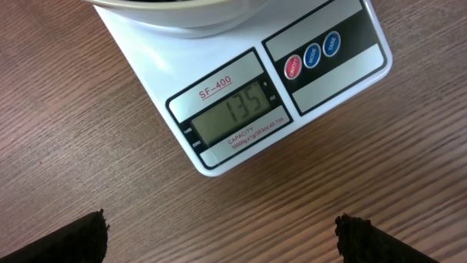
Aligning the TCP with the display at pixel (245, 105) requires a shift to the right.
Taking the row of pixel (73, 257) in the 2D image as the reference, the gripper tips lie above it.
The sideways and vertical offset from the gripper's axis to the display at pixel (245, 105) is 1 cm right and 2 cm up.
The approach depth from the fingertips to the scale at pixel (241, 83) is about 9 cm.
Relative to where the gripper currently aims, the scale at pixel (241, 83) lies 1 cm right and 3 cm up.
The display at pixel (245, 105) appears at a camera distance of 16 cm.
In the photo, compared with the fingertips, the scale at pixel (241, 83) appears higher.
